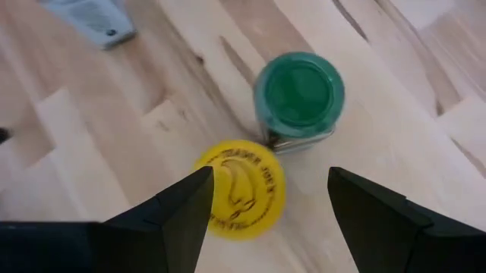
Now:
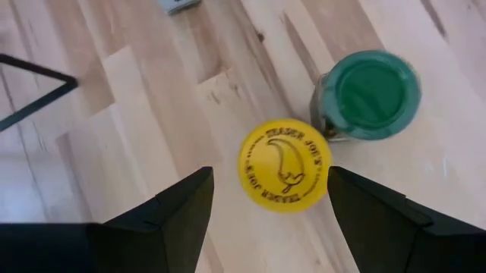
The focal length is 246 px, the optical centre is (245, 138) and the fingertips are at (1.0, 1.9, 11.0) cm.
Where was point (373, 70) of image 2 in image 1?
[296, 71]
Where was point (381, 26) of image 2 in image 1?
[311, 37]
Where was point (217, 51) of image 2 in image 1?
[159, 80]
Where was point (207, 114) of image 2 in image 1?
[157, 143]
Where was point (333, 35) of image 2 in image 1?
[269, 49]
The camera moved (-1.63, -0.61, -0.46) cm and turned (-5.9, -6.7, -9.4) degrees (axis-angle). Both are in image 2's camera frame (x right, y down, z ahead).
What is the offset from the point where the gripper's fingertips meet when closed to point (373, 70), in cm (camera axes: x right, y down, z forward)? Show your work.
Match in image 1: (296, 71)
Lens distortion: small
With the camera's turn undone = (296, 71) rotated by (5.9, 6.7, 9.4) degrees = (342, 53)
Disparity in x = 342 − 373 = -31 px
Pixels from centre = 342 − 245 = 97 px
Depth = (focal length × move right − pixels from centre × move ahead) / disparity = (246 × (-1.63) − 97 × (-0.46)) / (-31) = (-400.98 − (-44.62)) / (-31) = -356.36 / (-31) = 11.5 cm
Right of the camera = (x − centre x) × depth / focal length = (373 − 245) × 11.5 / 246 = 6.0 cm
Down from the camera = (y − centre y) × depth / focal length = (70 − 138) × 11.5 / 246 = -3.2 cm
From the fingertips = (right, down, depth) − fingertips = (6.0, -3.2, 11.5) − (1.0, 1.9, 11.0) = (5.0, -5.1, 0.5) cm
Between the fingers? no
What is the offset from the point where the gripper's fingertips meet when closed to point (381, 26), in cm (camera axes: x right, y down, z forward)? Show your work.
Match in image 1: (311, 37)
Lens distortion: small, but the parallax is too slight for a reliable depth
Depth ≈ 22.2 cm
Right of the camera ≈ 12.5 cm
Down from the camera ≈ -10.3 cm
From the fingertips = (right, down, depth) − fingertips = (12.5, -10.3, 22.2) − (1.0, 1.9, 11.0) = (11.5, -12.2, 11.2) cm
Between the fingers? no
